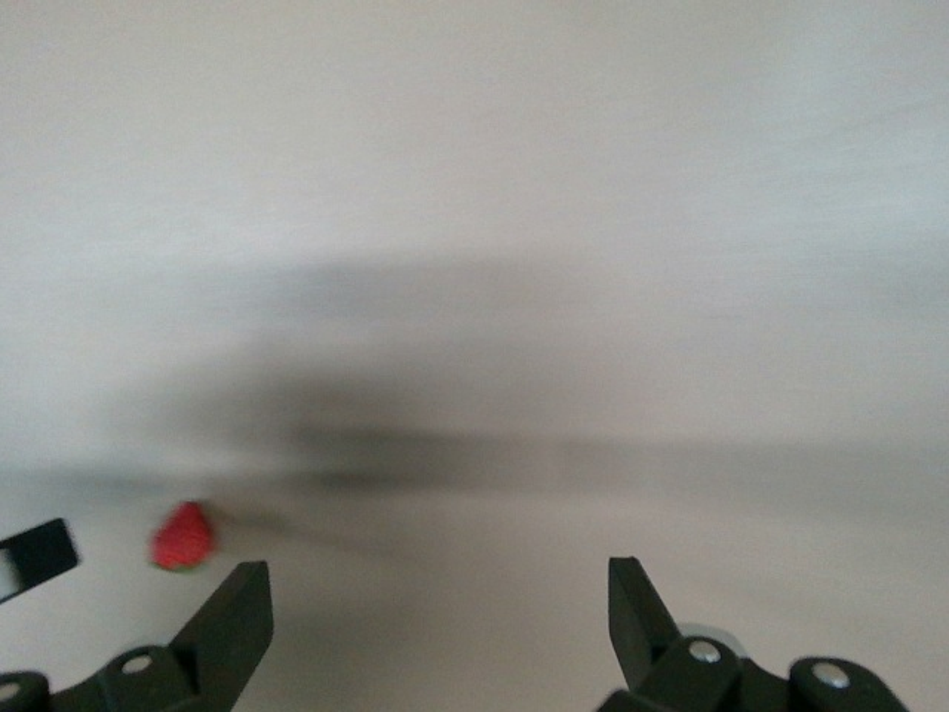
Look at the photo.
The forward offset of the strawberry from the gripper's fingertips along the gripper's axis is 13 centimeters.
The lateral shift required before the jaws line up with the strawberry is 14 centimeters left.
